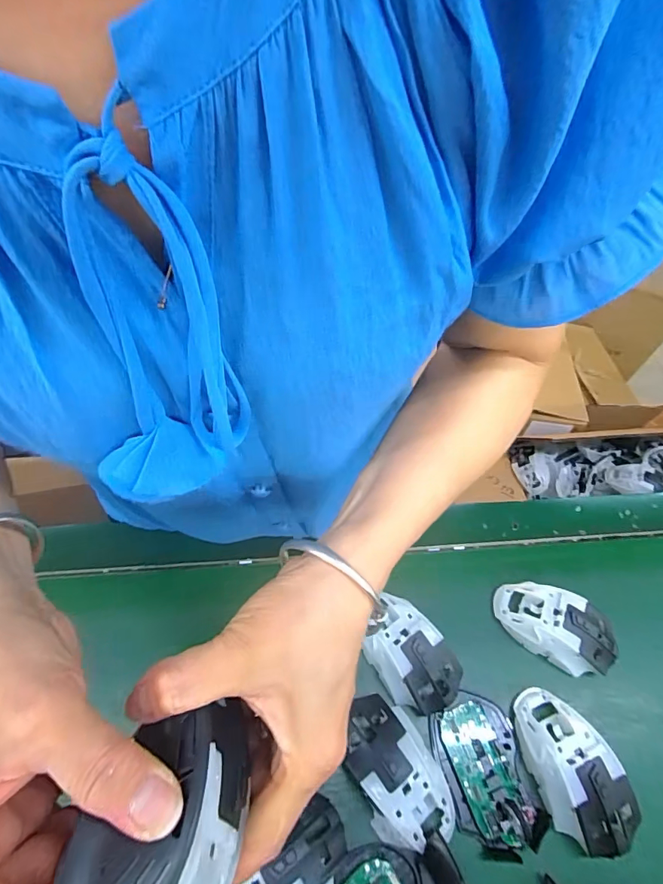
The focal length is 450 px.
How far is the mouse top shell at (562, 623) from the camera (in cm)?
44.4
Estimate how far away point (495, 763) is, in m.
0.360
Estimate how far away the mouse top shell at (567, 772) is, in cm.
37.1
